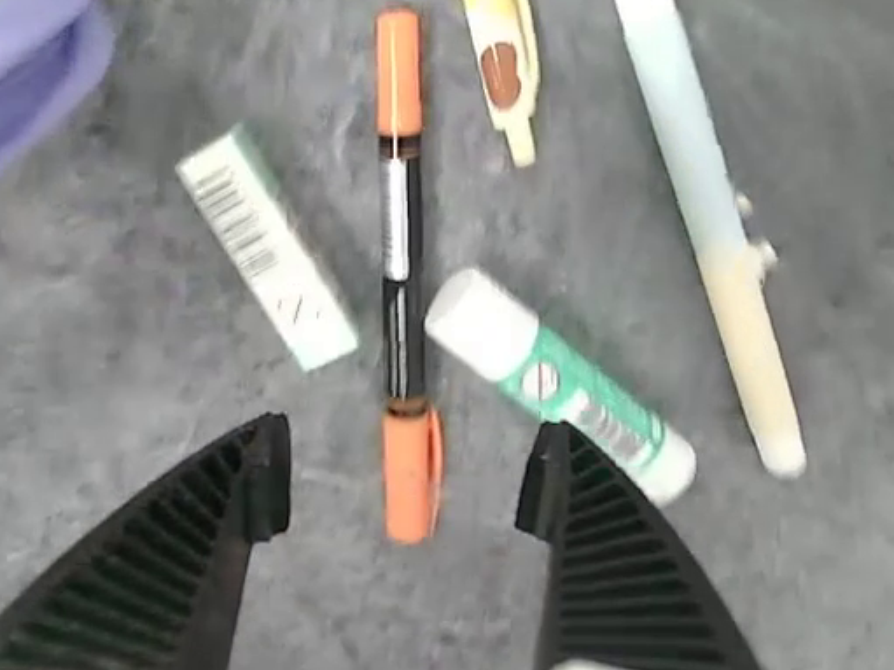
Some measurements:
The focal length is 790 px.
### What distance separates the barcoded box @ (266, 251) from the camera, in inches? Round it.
8

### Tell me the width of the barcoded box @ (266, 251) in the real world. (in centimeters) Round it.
2

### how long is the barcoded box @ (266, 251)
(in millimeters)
62

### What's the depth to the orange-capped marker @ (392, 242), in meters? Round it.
0.21

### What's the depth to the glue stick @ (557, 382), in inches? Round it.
8

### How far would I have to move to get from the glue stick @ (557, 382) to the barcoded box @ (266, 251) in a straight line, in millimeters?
83

